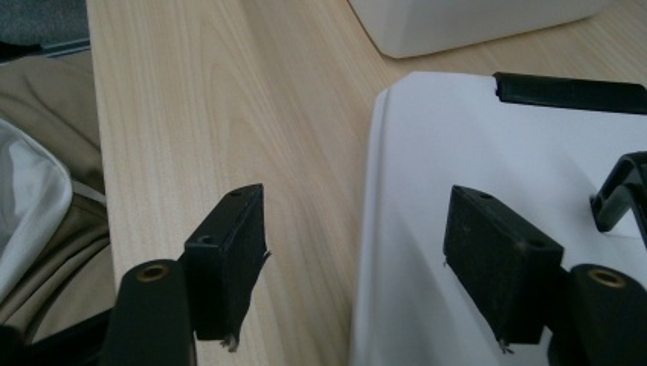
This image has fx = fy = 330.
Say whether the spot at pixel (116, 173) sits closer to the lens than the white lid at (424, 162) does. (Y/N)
N
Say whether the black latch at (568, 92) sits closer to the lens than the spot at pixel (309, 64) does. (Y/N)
Y
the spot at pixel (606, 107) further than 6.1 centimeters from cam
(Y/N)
Y
